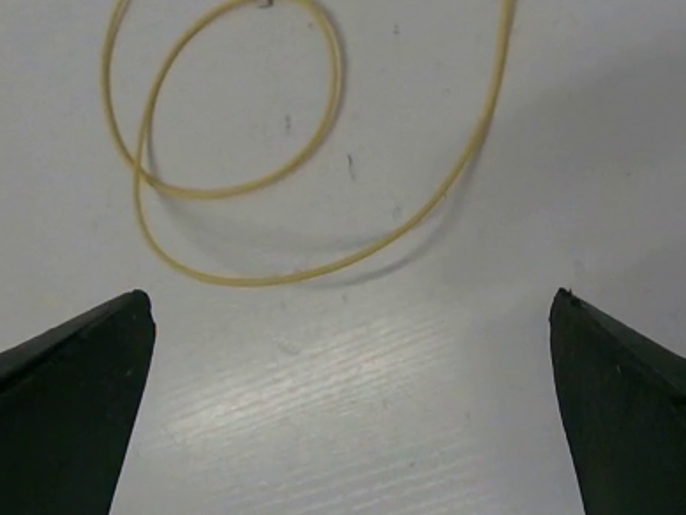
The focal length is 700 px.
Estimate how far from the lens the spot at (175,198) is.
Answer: Somewhere near 32.5 cm.
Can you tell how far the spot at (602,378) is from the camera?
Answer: 11.4 cm from the camera.
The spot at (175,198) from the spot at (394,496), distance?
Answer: Best guess: 16.4 cm.
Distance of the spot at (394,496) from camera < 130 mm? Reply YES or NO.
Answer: NO.
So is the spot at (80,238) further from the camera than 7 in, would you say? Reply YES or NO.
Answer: YES.
